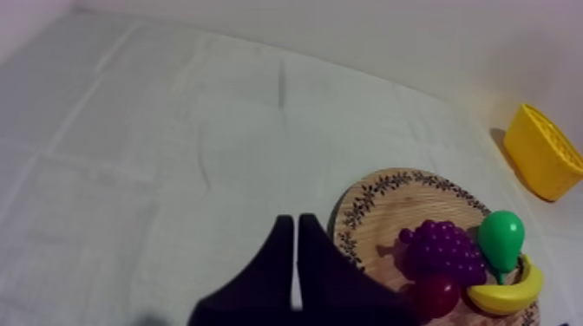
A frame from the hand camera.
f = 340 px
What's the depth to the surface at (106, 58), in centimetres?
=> Approximately 48.0 centimetres.
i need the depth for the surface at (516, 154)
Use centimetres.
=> Estimated at 61.4 centimetres.
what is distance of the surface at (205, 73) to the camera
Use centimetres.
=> Looks like 51.5 centimetres.
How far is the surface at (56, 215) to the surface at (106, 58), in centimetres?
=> Roughly 31.1 centimetres.
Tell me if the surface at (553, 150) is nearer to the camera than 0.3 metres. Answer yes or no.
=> No
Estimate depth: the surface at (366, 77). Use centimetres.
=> It's about 66.3 centimetres away.
